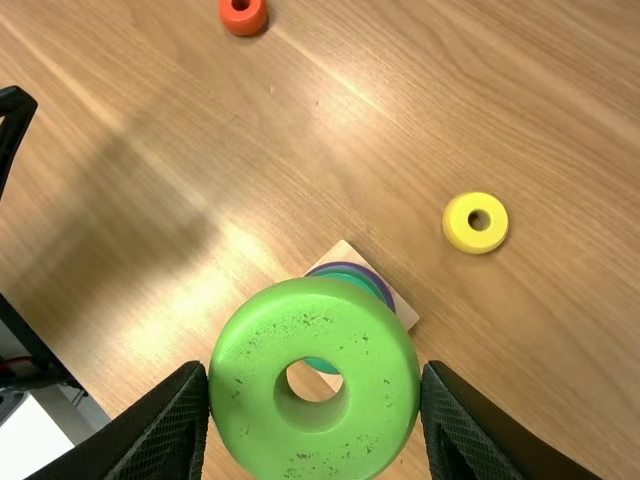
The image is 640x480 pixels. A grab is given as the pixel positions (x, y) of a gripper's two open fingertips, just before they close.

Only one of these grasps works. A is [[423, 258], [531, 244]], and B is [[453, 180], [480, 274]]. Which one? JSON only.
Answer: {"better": "B", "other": "slips"}

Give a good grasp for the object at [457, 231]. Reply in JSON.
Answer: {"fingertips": [[445, 188], [496, 263]]}

